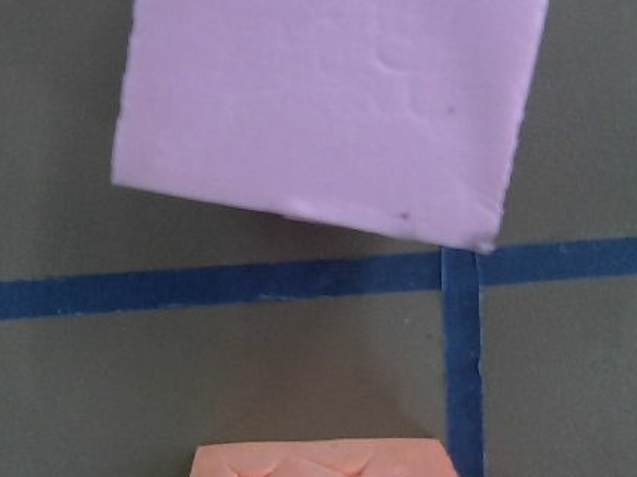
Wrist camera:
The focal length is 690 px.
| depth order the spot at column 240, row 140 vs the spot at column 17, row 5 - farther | The spot at column 17, row 5 |
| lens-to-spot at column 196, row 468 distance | 15.2 centimetres |
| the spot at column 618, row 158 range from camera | 17.2 centimetres |
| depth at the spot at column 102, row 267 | 16.5 centimetres |
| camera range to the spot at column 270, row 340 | 17.1 centimetres |
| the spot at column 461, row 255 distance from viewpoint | 17.2 centimetres |
